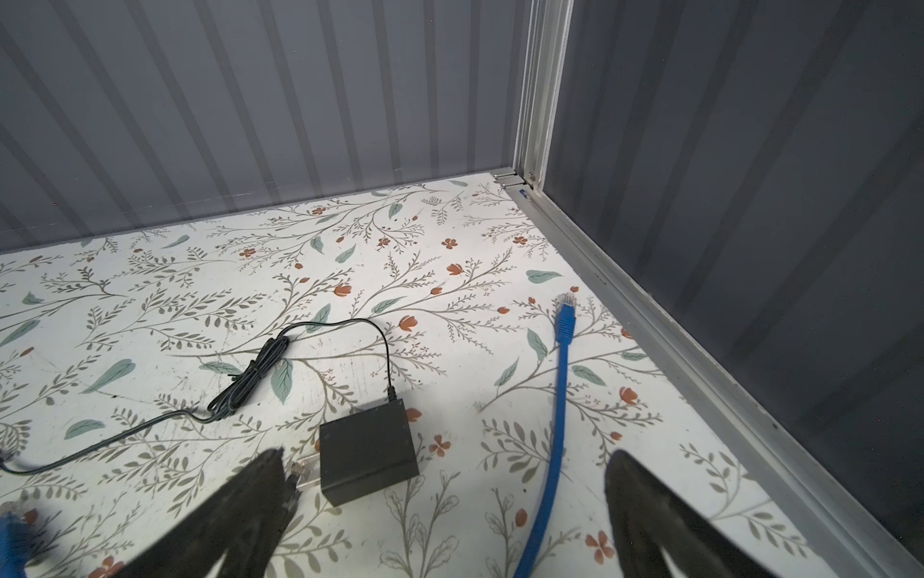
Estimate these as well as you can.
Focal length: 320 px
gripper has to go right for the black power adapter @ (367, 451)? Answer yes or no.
No
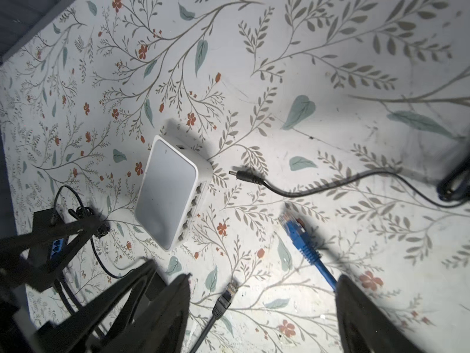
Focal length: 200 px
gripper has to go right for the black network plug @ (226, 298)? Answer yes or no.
No
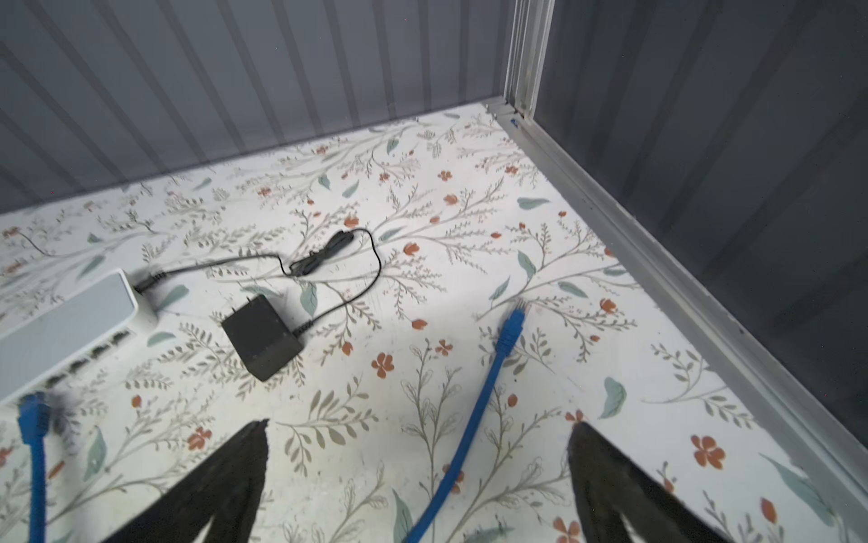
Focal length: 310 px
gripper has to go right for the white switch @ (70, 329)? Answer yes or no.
No
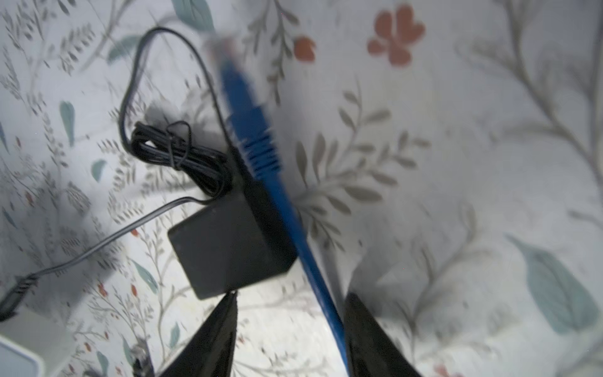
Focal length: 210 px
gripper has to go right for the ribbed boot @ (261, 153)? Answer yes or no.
No
